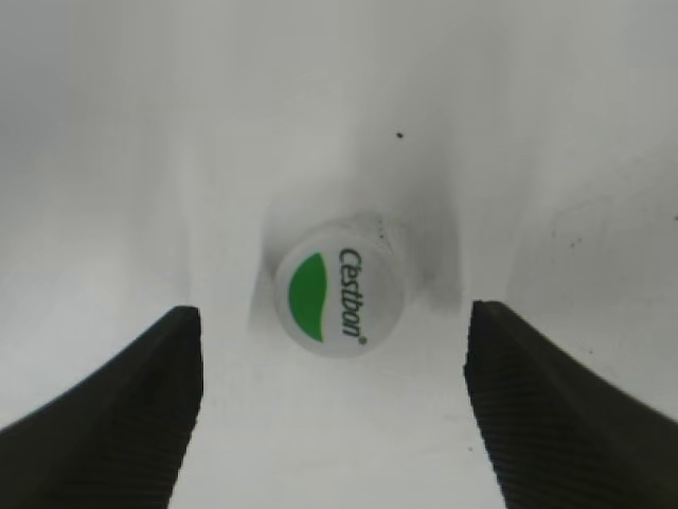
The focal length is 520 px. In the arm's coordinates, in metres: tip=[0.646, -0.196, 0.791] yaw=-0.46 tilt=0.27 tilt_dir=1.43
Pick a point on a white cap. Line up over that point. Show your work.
White cap: at (340, 288)
Spot straight below the gripper: (336, 344)
Gap right in the image ≈ 0.002 m
Gap up in the image ≈ 0.017 m
Image right, in the arm's axes = (cos(yaw), sin(yaw)) = (cos(-0.46), sin(-0.46)) = (0.896, -0.444)
Image up, in the arm's axes = (-sin(yaw), cos(yaw)) = (0.444, 0.896)
Move = gap right × image right + gap up × image up = 0.002 × (0.896, -0.444) + 0.017 × (0.444, 0.896) = (0.009, 0.014) m
New position = tip + move = (0.646, -0.196) + (0.009, 0.014) = (0.655, -0.182) m
Length of the move = √(0.009² + 0.014²) = 0.017 m
Lined up before the move (within 0.02 m)? 0.017 < 0.02, so yes
